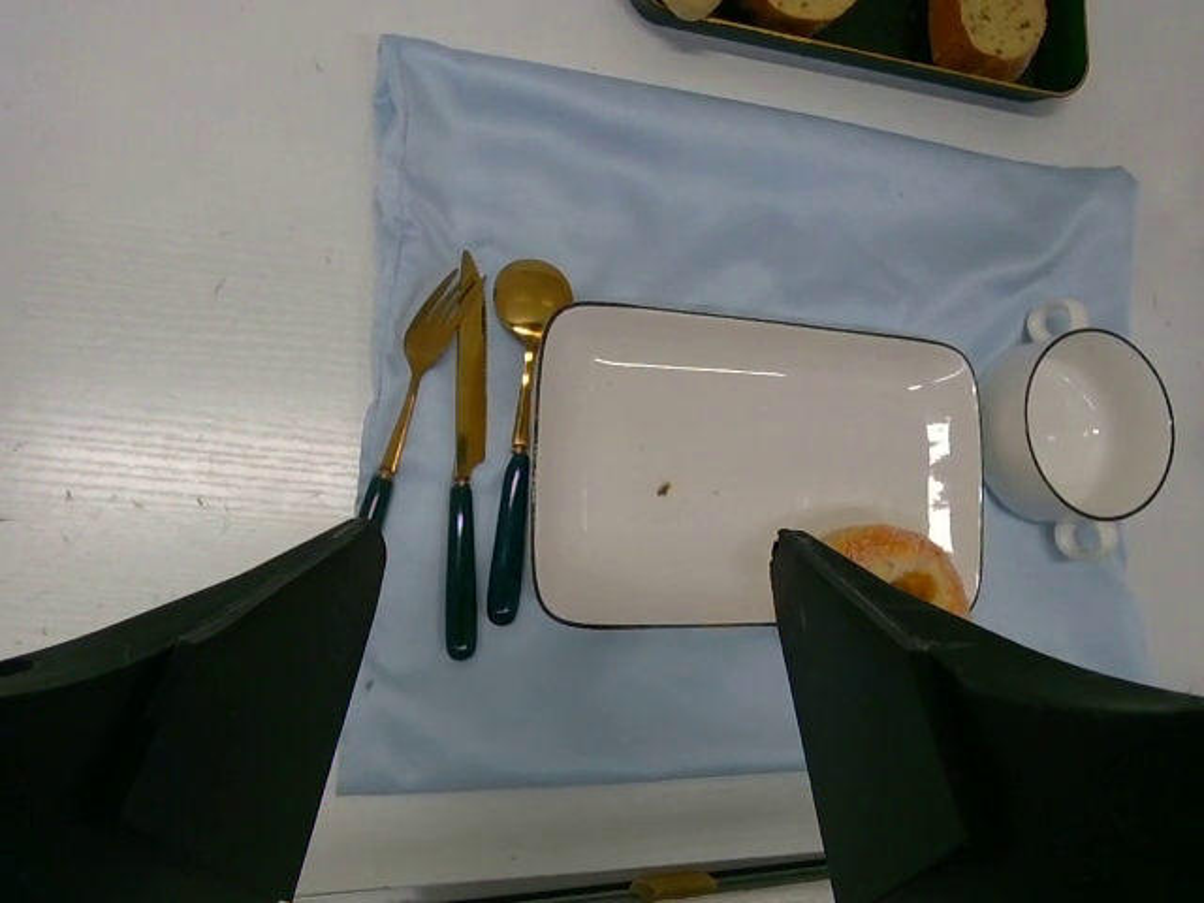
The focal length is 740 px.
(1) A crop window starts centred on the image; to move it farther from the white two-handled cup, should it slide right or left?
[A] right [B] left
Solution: B
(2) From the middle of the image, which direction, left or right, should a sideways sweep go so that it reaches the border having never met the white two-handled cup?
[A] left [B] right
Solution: A
